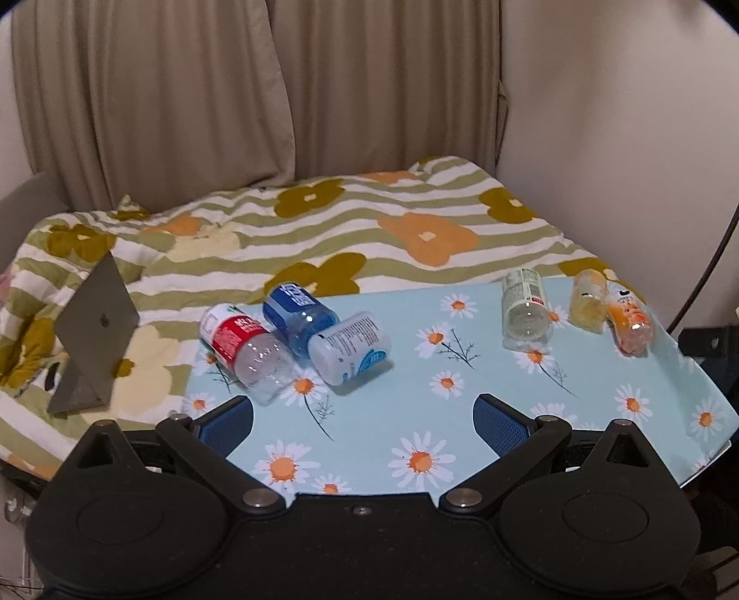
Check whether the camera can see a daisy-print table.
Yes.

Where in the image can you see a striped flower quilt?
(323, 221)

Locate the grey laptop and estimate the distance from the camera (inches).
(95, 329), 20.9 inches

